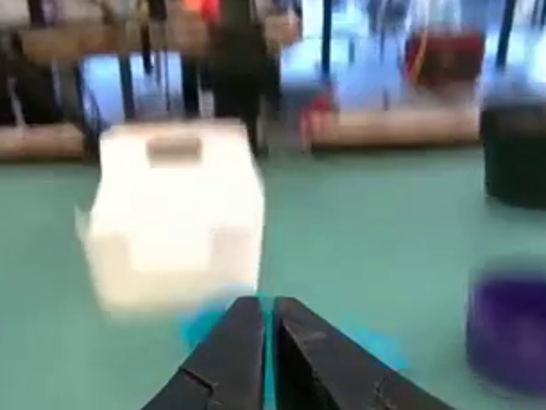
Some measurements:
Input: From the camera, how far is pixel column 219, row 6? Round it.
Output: I'd say 24 in.
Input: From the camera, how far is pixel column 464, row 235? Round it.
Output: I'd say 21 in.
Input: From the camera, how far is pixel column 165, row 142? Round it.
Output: I'd say 22 in.
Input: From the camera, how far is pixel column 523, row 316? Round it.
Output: I'd say 16 in.
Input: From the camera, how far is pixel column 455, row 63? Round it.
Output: I'd say 144 in.
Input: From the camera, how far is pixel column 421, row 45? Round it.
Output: I'd say 142 in.
